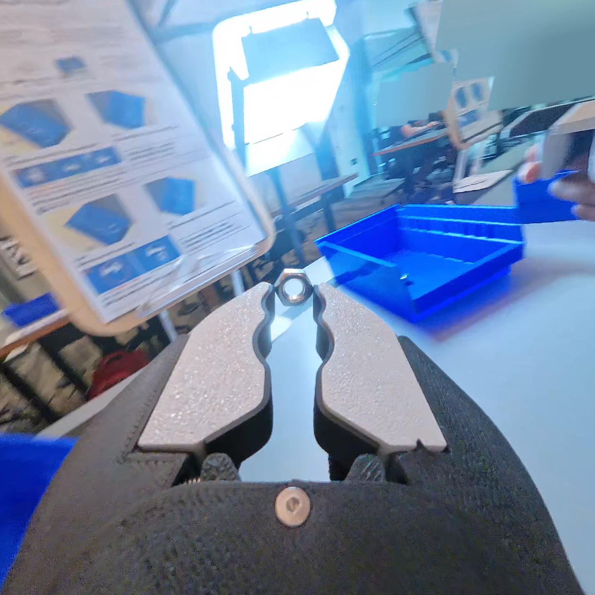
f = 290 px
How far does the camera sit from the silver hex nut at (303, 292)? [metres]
about 0.137 m

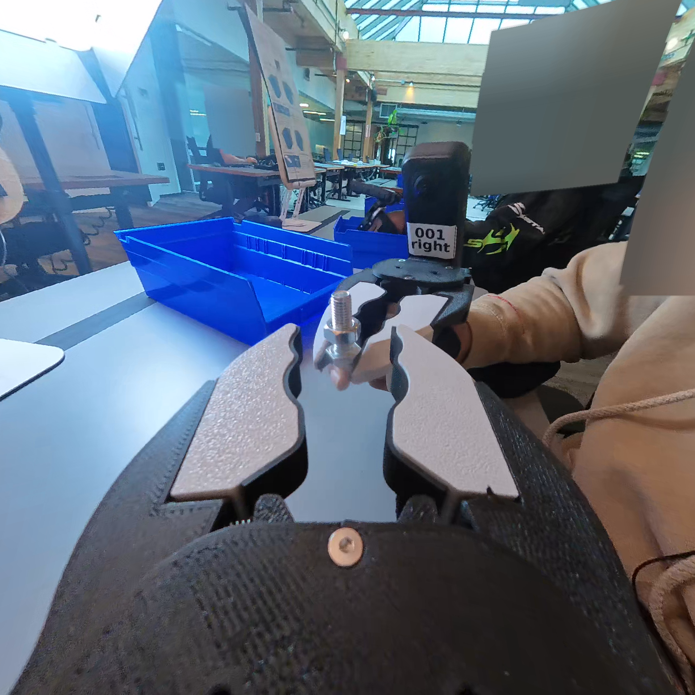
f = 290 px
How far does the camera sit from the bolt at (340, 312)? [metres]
about 0.140 m

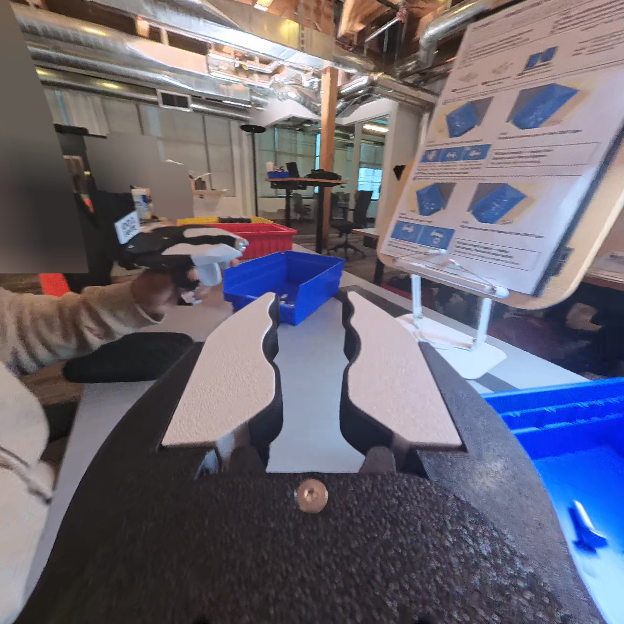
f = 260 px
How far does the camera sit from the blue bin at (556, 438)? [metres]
about 0.306 m

